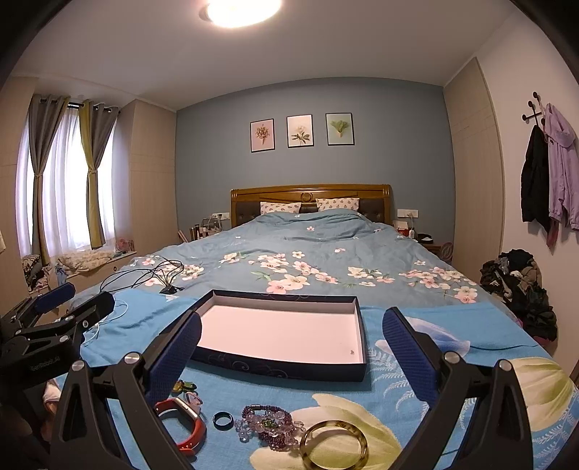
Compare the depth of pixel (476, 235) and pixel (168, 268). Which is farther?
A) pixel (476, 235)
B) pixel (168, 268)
A)
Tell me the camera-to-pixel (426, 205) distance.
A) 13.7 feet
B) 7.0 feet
B)
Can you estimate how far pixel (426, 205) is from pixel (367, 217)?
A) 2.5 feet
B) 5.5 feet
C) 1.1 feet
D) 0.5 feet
A)
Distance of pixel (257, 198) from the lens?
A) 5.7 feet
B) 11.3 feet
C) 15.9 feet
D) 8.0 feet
D)
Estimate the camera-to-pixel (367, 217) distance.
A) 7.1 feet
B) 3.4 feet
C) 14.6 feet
A)
